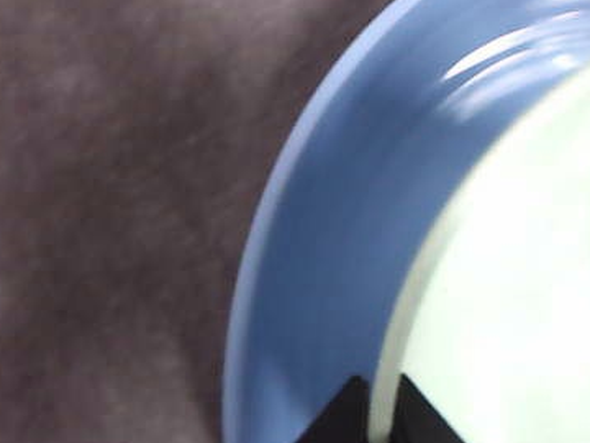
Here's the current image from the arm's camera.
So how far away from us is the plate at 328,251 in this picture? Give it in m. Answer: About 0.148 m.
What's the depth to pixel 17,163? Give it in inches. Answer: About 5.9 in.
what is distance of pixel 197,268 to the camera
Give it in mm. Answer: About 156 mm.
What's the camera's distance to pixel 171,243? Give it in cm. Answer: About 15.5 cm.
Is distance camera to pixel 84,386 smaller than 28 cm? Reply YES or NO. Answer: YES.
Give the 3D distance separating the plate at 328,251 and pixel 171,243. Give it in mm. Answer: About 32 mm.
